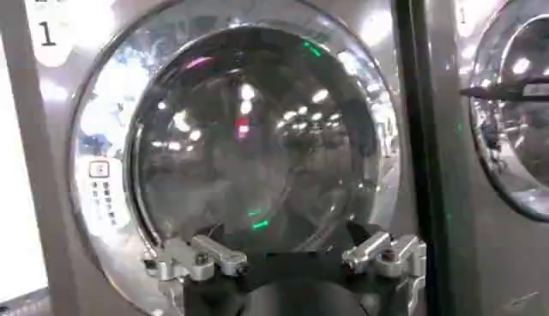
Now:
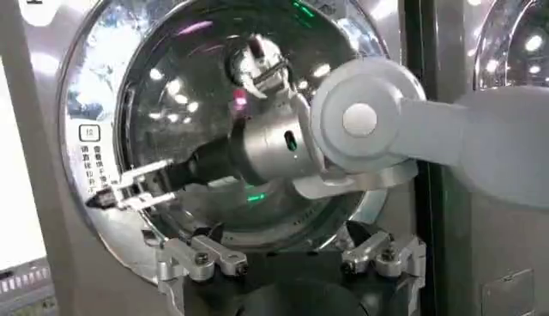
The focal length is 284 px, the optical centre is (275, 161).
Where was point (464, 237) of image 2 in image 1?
[470, 258]
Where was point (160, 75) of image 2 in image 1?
[167, 108]
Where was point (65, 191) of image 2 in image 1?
[72, 227]
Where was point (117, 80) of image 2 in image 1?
[127, 117]
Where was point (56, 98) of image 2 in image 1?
[66, 134]
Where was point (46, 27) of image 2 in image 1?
[59, 67]
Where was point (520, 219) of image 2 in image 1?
[523, 238]
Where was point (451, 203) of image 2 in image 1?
[455, 225]
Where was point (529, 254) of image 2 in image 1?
[535, 274]
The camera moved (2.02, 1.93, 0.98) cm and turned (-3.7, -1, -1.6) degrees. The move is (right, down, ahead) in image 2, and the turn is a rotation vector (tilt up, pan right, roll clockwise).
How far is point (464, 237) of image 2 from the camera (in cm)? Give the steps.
Same point in image 1: (470, 258)
Lens distortion: small
Without the rotation = (470, 258) rotated by (3.7, 1, 1.6) degrees = (471, 244)
Disparity in x = 471 - 464 = 7 px, too small to triangulate
Estimated depth ≈ 56.1 cm
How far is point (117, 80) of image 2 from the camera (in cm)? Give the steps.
Same point in image 1: (127, 117)
Lens distortion: small
Without the rotation = (127, 117) rotated by (3.7, 1, 1.6) degrees = (133, 94)
Disparity in x = 133 - 117 = 16 px
Pixels from centre = 133 - 275 = -142 px
Depth = (focal length · move right - pixels from centre · move ahead) / disparity = (284 · 2.02 - (-142) · 0.98) / 16 = (573.68 - (-139.16)) / 16 = 712.84 / 16 = 44.6 cm
